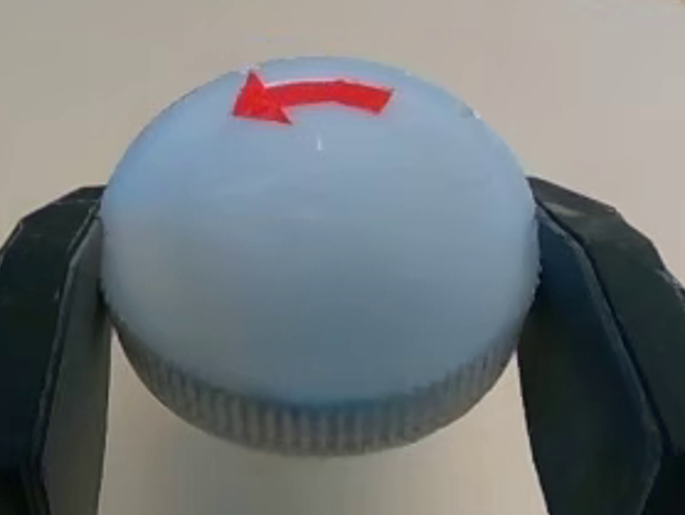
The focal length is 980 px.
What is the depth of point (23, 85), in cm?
49.7
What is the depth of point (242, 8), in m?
0.522
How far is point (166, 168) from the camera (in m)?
0.116
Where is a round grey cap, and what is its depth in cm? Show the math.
Location: (321, 232)
Opposite edges: (102, 256), (538, 256)
Size in the image = 538 - 102 = 436 px
True size ≈ 5.0 cm
Depth = focal length * true size / size in the image = 980 * 5.0 / 436 = 11.2 cm
